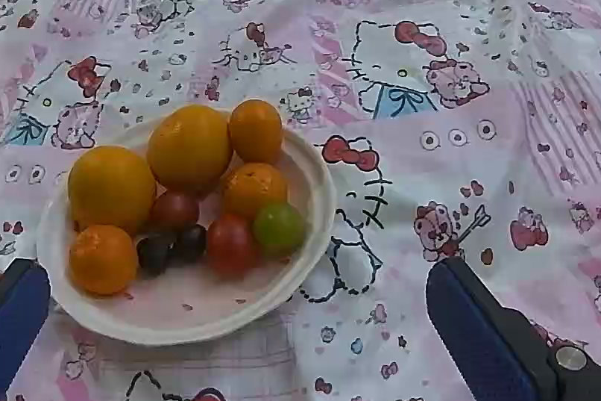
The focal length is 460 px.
**The green tomato at (278, 226) is how far from the cloth at (116, 4)? In cm, please. Answer in a sentence.**
In the real scene, the cloth at (116, 4) and the green tomato at (278, 226) are separated by 39.7 cm, point to point.

**Give me the width of the green tomato at (278, 226), please. In cm, please. Answer in a sentence.**
In reality, the green tomato at (278, 226) is 3.0 cm wide.

**Say the depth of the cloth at (116, 4). In cm, please. Answer in a sentence.**
Looking through the camera, the cloth at (116, 4) is about 54.8 cm away.

**What's the z-distance of the green tomato at (278, 226) from the camera? In cm, please. Answer in a sentence.**
The distance between the lens and the green tomato at (278, 226) is 26.5 cm.

**Looking at this photo, what's the depth of the white plate at (187, 304)? In cm, please. Answer in a sentence.**
Along the camera's viewing axis, the white plate at (187, 304) is 26.3 cm out.

